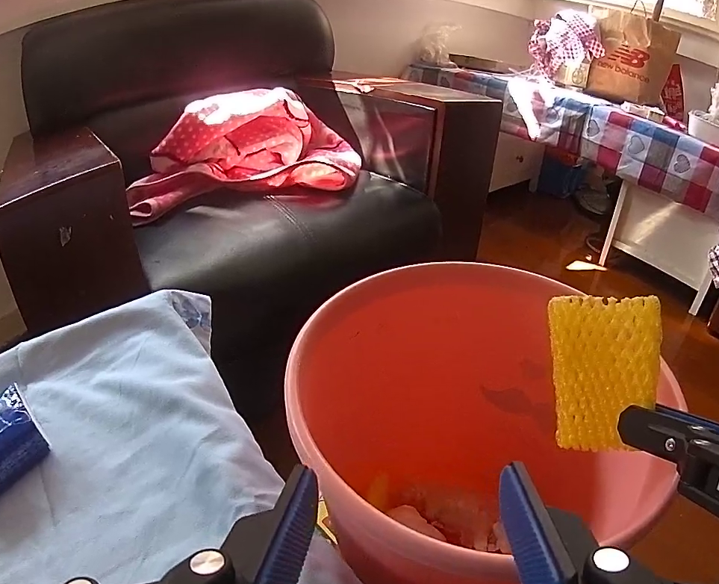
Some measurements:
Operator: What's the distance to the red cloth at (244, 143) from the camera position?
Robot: Roughly 87.4 cm from the viewpoint.
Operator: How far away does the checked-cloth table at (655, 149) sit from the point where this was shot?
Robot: It's about 109.7 cm away.
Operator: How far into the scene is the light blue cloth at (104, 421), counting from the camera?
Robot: 24.9 cm from the camera.
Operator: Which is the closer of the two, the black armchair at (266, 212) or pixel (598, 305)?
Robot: Looks like pixel (598, 305).
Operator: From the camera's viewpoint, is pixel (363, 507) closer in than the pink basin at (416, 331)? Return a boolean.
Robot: True
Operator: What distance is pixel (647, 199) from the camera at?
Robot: Roughly 121.7 cm from the viewpoint.
